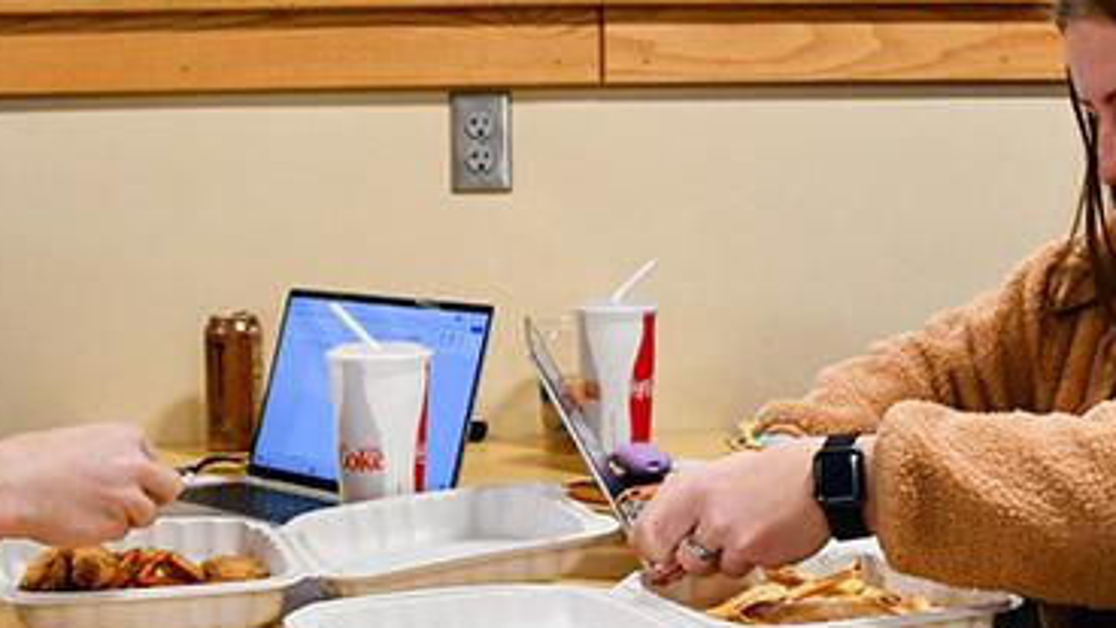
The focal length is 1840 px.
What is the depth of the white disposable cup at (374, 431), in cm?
159.3
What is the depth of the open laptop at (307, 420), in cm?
184.5
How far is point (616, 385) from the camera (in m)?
1.91
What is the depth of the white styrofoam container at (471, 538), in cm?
142.4
